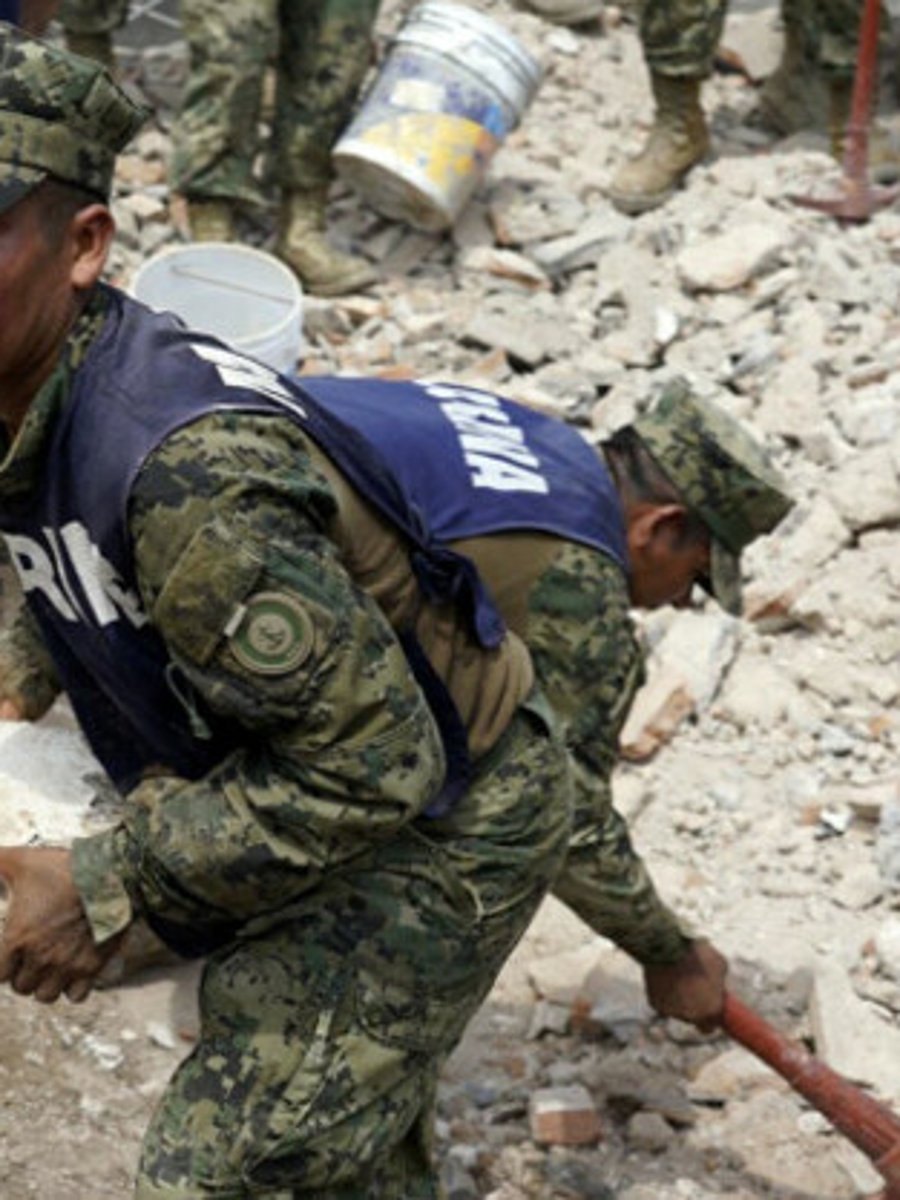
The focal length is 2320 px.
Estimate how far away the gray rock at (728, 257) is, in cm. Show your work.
Opposite edges: (683, 286), (782, 223)
Physical span ≈ 34.8 cm
Span in the image = √((782 - 683)² + (286 - 223)²) = 117 px
Distance = focal length × physical span / span in the image = 2320 × 34.8 / 117 = 690.1 cm
